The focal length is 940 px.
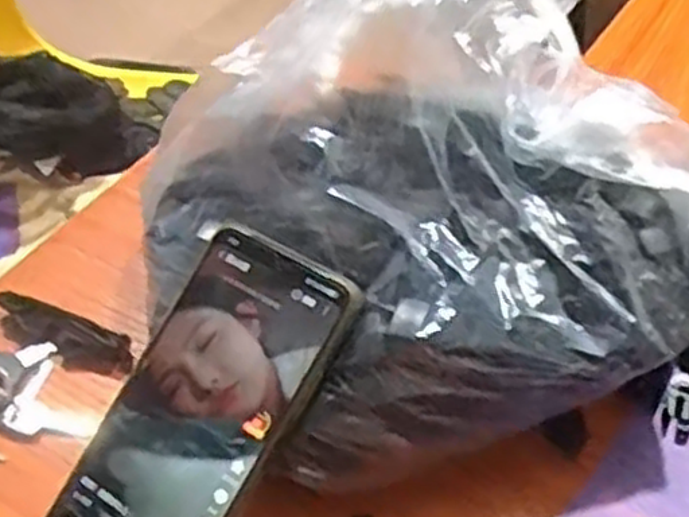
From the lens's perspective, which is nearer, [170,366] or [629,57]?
[170,366]

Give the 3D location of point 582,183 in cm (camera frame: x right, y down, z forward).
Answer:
(10.3, -3.2, 41.1)

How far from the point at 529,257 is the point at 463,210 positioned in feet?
0.114

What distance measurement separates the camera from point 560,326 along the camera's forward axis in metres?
0.387

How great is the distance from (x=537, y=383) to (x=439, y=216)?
8.3 cm

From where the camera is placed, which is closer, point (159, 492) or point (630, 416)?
point (159, 492)

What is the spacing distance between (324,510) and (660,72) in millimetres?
406

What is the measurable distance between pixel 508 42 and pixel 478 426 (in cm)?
15.8

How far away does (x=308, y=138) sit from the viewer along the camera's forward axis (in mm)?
389

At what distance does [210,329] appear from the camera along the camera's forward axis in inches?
15.83

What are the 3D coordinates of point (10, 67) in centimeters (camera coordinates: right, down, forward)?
(-35.8, -20.3, 100.2)

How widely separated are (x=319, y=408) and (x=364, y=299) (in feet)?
0.160

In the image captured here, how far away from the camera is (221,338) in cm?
40.0

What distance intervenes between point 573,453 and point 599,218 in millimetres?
110

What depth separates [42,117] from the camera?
94.5 centimetres

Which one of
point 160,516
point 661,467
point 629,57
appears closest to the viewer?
point 160,516

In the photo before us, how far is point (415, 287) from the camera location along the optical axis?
382 mm

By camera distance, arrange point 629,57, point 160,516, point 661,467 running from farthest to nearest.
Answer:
point 629,57
point 661,467
point 160,516

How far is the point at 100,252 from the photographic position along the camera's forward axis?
0.534 m

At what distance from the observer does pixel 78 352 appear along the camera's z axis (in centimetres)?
47.7

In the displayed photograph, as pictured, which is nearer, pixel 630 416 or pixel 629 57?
pixel 630 416

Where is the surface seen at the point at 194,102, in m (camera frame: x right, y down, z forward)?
(-0.072, -0.075, 0.453)

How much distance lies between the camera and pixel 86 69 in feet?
3.934
